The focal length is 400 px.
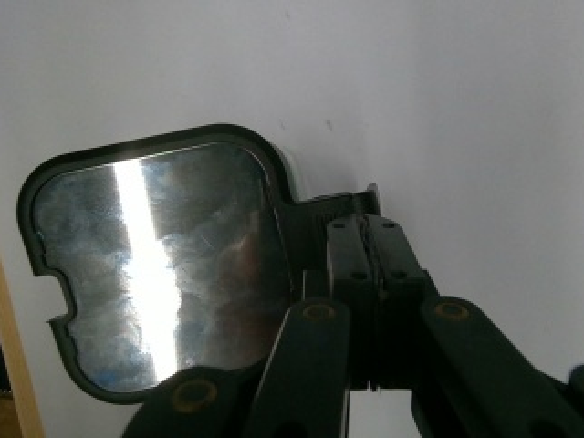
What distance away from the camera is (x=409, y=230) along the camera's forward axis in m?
0.194

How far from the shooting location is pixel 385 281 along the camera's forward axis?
7.7cm

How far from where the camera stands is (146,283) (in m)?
0.116

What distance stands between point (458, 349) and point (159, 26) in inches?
7.59

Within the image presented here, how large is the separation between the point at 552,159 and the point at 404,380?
0.161 meters

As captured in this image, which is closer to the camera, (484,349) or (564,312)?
(484,349)

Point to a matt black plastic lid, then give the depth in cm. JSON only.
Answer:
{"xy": [154, 265], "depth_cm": 11.5}

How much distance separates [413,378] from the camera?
0.244 ft

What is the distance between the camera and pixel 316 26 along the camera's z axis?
184mm

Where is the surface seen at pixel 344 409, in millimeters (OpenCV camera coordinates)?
(7, 26, 53)

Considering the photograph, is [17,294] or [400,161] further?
[17,294]

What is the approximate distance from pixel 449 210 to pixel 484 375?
14.9cm

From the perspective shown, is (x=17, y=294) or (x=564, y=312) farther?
(x=17, y=294)

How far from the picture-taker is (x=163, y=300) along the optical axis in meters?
0.117

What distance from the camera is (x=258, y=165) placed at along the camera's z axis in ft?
0.364

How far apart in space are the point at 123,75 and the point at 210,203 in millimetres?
120

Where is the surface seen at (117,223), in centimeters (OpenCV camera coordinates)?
(-4.8, 0.1, 11.4)

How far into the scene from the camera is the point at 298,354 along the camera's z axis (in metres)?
0.060
